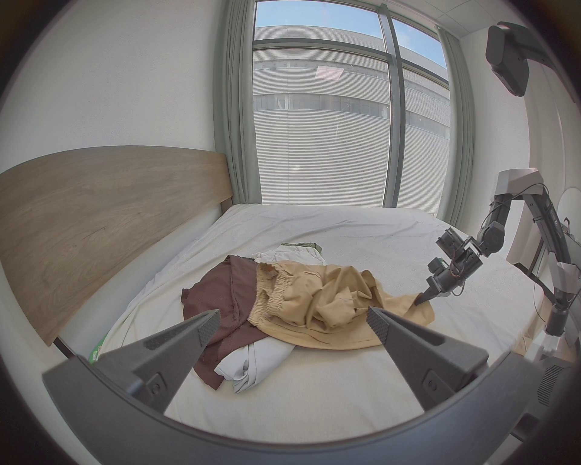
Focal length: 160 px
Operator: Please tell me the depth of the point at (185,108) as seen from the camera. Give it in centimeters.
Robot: Approx. 68.3cm
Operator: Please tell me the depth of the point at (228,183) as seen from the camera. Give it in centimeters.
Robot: Approx. 127.2cm
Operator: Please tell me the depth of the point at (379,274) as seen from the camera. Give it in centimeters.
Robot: Approx. 51.7cm
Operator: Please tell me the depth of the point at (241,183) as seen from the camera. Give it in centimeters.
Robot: Approx. 132.4cm
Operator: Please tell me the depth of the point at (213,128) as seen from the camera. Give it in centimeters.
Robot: Approx. 110.8cm
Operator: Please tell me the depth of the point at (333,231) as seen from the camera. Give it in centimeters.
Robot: Approx. 84.9cm
